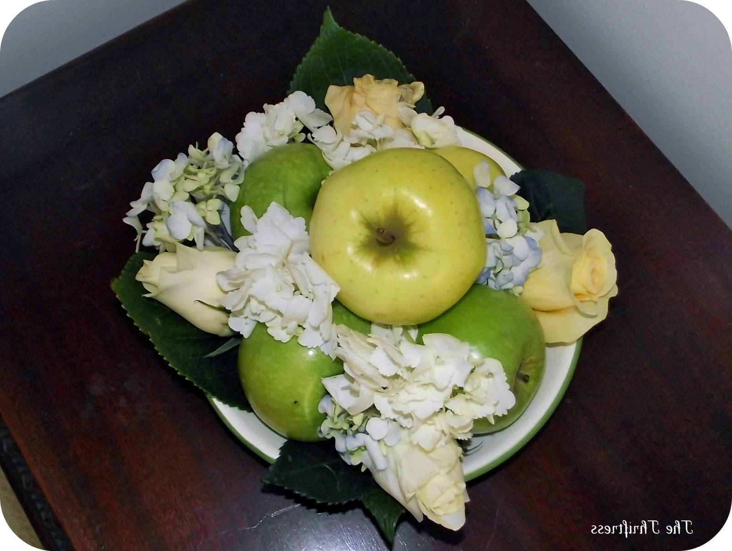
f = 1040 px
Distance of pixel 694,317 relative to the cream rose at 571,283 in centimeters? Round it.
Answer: 12 cm
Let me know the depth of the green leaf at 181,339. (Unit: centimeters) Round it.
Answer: 53 cm
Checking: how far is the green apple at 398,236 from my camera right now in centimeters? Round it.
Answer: 47 cm
